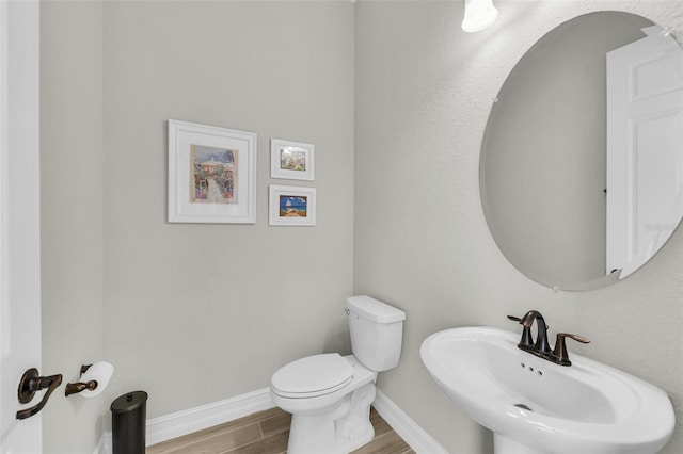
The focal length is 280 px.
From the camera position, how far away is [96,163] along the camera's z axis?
1390 millimetres

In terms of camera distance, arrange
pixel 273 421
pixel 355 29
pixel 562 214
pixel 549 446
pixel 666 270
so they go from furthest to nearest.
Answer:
pixel 355 29
pixel 273 421
pixel 562 214
pixel 666 270
pixel 549 446

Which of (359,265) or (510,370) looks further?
(359,265)

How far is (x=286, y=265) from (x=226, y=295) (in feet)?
1.38

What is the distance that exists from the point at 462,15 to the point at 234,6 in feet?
4.50

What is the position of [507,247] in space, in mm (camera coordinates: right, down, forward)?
(668, 84, 1138)

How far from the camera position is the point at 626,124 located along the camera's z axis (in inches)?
33.0

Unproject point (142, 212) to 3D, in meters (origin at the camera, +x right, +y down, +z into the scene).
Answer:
(-1.10, -0.08, 1.57)

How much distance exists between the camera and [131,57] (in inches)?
60.2

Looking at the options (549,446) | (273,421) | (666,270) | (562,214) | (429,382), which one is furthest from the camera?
(273,421)

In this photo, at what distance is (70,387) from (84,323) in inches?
26.7

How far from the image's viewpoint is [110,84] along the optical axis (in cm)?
148

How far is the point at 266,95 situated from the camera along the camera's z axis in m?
1.89

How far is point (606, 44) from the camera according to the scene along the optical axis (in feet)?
2.89

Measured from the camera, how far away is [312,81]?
205cm

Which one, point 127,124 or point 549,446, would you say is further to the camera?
point 127,124

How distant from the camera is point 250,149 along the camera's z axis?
181 centimetres

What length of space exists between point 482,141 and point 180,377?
2.06m

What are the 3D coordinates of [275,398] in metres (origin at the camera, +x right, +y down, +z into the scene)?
(-0.33, 0.85, 1.40)

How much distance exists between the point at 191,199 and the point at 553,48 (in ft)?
6.00

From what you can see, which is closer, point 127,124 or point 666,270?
point 666,270

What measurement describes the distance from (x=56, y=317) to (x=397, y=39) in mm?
2150

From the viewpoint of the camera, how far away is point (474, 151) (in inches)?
50.4
